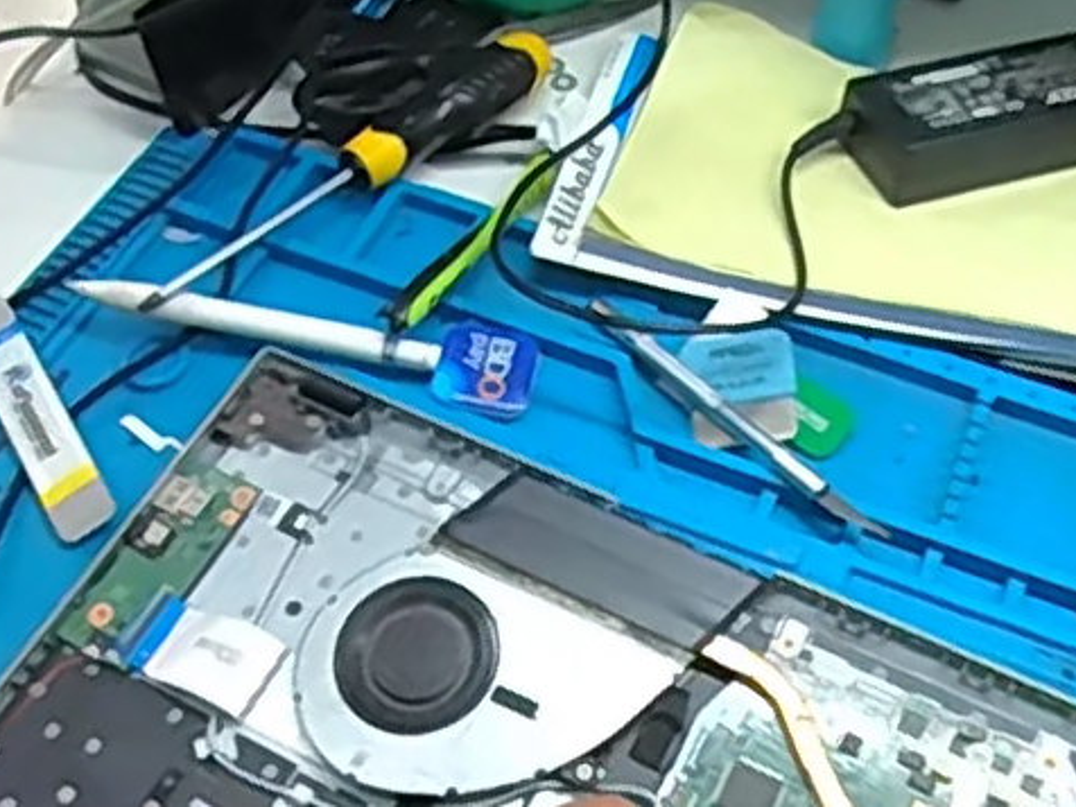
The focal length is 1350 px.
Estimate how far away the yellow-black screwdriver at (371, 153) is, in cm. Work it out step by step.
Opposite edges: (147, 308), (544, 38)
Real span across the view: about 19.2 cm
Span in the image = sqrt((544 - 147)^2 + (308 - 38)^2) = 480 px
Depth = focal length * real span / span in the image = 1350 * 19.2 / 480 = 54.0 cm
